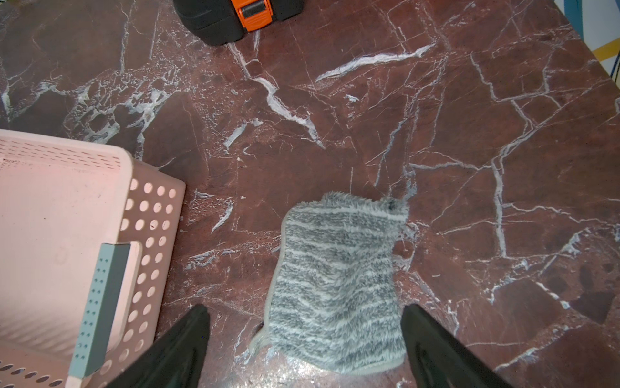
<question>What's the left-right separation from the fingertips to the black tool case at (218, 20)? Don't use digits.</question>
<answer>Left by ninety-two millimetres.</answer>
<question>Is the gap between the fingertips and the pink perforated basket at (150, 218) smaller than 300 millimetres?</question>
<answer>Yes.</answer>
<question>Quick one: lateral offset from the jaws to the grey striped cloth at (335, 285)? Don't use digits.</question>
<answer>Right by twenty-two millimetres.</answer>
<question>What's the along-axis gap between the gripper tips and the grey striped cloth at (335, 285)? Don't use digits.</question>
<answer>Fifty-three millimetres.</answer>
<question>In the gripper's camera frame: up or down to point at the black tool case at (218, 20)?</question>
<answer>Up.</answer>
